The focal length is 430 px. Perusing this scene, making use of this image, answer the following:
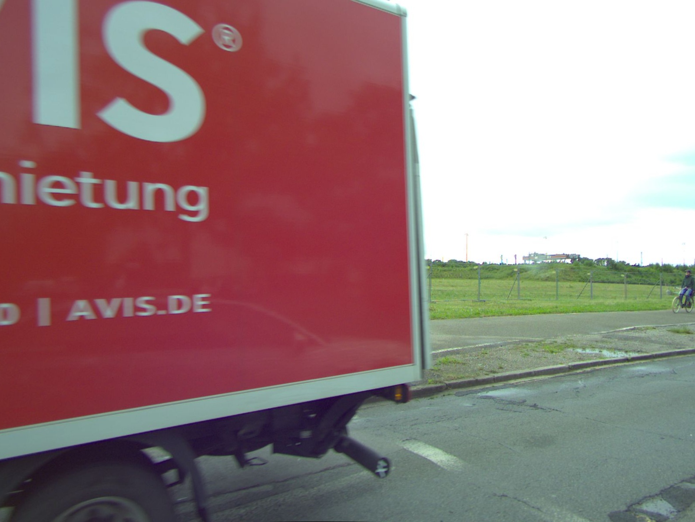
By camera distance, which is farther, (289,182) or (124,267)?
(289,182)

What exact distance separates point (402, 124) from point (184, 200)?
54.1 inches

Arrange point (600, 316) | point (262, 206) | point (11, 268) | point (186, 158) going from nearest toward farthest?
1. point (11, 268)
2. point (186, 158)
3. point (262, 206)
4. point (600, 316)

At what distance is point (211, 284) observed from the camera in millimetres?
1931

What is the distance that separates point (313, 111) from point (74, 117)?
111 centimetres

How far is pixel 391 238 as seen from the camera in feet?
8.21

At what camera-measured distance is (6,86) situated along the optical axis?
5.11 feet

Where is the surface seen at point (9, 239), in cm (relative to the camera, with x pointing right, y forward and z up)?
(-128, 155, 8)

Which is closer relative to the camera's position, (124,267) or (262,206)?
(124,267)

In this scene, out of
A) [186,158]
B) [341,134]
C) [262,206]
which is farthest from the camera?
[341,134]

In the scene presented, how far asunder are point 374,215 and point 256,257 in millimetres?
742

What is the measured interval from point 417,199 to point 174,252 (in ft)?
4.75

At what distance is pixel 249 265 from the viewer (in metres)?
2.04

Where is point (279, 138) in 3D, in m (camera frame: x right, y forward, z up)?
(-0.34, 2.15, 0.59)

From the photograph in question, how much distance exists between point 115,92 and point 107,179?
355 millimetres

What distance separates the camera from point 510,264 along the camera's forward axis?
119 inches

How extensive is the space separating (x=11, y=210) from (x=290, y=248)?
3.81 feet

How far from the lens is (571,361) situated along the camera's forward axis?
26.5 ft

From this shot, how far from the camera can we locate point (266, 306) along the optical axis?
2.07 meters

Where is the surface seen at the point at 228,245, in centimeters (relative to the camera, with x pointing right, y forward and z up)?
(-56, 199, 7)

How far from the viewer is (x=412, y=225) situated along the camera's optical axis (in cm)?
258

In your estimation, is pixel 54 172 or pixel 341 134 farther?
pixel 341 134

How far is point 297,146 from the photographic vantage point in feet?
7.21
